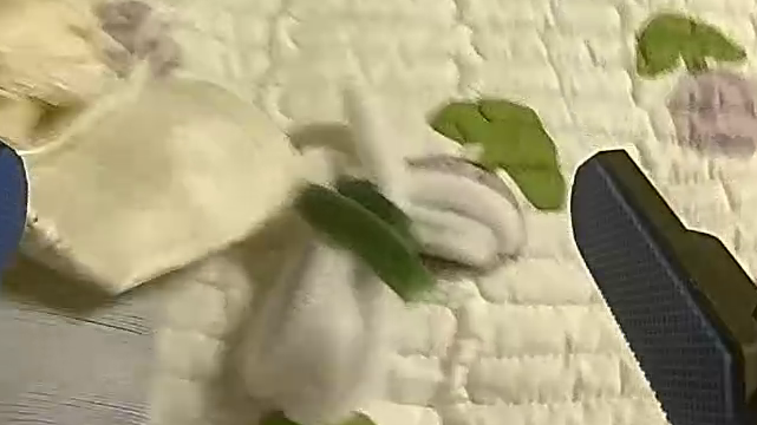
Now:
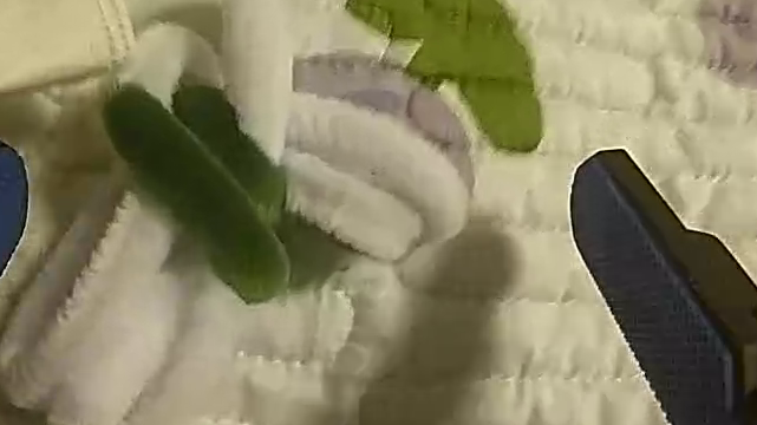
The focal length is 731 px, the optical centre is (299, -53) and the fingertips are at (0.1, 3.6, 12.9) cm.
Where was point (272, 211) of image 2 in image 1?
[410, 241]
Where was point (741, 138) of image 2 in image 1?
[706, 188]
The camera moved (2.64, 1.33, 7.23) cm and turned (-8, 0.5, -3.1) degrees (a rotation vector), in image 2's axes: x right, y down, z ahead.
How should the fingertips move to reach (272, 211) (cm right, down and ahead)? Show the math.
Same point in image 1: (410, 241)
Lens distortion: too large to triangulate
Depth by eye ≈ 10.2 cm
Right of the camera ≈ -0.4 cm
Down from the camera ≈ 3.9 cm
Offset = (right, down, depth) − fingertips = (-0.4, 3.9, 10.2) − (0.1, 3.6, 12.9) = (-0.5, 0.3, -2.7) cm
Between the fingers? maybe
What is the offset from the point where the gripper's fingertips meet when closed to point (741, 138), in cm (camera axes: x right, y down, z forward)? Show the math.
Same point in image 1: (706, 188)
Lens distortion: too large to triangulate
Depth by eye ≈ 13.8 cm
Right of the camera ≈ 9.9 cm
Down from the camera ≈ 4.3 cm
Offset = (right, down, depth) − fingertips = (9.9, 4.3, 13.8) − (0.1, 3.6, 12.9) = (9.8, 0.7, 0.9) cm
Between the fingers? no
